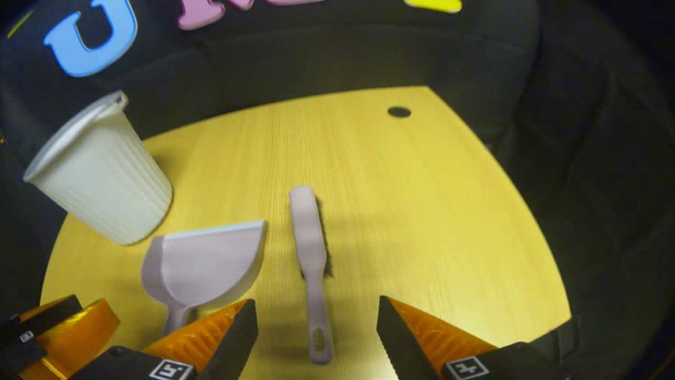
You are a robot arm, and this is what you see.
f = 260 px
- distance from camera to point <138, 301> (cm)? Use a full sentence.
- The distance from the camera to point <138, 301> is 25.8cm.
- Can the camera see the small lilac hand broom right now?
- Yep.
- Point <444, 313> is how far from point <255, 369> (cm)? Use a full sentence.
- The estimated distance from point <444, 313> to point <255, 369> is 22.7cm.
